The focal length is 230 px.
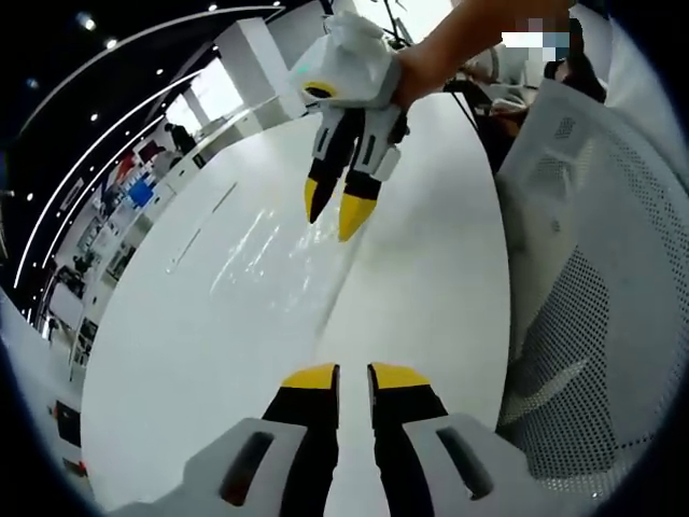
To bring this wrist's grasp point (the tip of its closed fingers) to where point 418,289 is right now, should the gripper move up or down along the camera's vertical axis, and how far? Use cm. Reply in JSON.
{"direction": "up", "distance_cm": 2.4}

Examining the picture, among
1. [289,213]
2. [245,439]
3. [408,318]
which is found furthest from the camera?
[289,213]

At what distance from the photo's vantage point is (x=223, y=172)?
674 mm

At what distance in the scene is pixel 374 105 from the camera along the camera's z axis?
0.156 metres

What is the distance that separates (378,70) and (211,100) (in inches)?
235.62

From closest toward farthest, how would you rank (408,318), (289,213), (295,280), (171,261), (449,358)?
(449,358), (408,318), (295,280), (289,213), (171,261)

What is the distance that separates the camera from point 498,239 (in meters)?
0.202

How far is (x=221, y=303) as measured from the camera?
27.9 centimetres

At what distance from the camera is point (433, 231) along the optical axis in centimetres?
23.8

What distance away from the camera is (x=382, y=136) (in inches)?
6.75

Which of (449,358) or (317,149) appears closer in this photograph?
(449,358)

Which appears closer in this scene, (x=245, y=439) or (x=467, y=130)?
(x=245, y=439)

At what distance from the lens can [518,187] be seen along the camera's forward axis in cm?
20.8

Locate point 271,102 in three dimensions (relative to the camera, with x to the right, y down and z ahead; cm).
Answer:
(-134.3, -264.3, 299.9)

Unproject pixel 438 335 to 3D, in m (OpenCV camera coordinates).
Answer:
(0.072, 0.062, 0.172)

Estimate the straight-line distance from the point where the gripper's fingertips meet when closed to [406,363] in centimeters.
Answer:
7.2

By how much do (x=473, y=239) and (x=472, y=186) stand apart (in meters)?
0.093

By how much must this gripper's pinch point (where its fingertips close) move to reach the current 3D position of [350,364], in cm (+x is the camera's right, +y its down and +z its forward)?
(0.1, 3.9, 5.7)

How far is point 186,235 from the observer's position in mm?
471

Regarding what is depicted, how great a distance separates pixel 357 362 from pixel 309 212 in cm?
16.3

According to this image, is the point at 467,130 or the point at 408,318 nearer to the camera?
the point at 408,318

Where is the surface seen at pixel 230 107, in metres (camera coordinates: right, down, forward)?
(-2.685, -3.398, 3.695)

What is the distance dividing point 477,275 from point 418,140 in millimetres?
297

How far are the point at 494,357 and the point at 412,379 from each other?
0.361ft

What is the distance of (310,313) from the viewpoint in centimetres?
22.5

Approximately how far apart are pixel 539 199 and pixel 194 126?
21.402 feet

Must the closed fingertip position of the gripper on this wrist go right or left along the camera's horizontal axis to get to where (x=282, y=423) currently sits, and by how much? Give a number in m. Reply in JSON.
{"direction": "left", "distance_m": 0.019}
